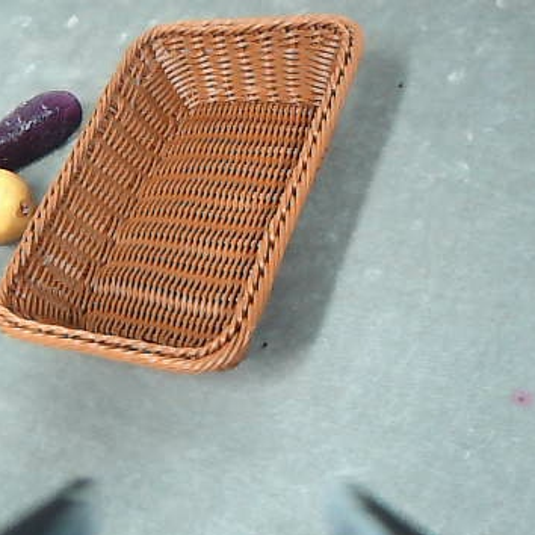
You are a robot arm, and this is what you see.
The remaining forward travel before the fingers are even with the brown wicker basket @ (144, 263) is 382mm.
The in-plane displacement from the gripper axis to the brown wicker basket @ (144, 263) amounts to 59mm to the left and 43mm down.
